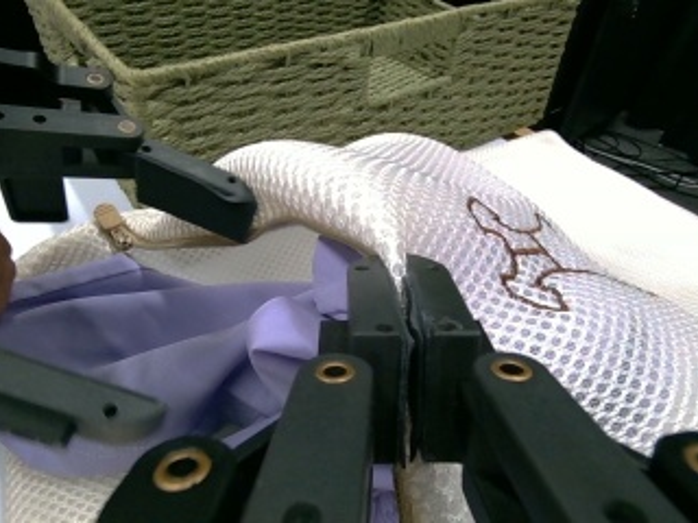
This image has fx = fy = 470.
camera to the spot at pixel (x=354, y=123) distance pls About 33.1 centimeters.
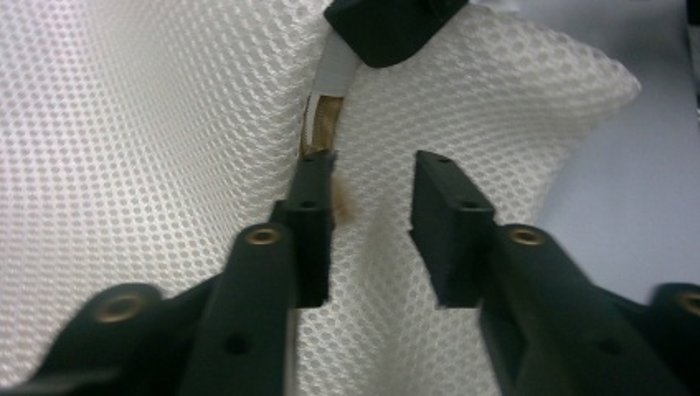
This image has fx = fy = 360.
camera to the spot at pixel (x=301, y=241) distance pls About 7.4 centimeters.
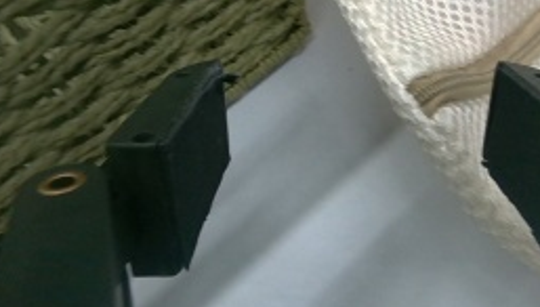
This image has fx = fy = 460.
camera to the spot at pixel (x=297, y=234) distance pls About 14.4 centimeters.
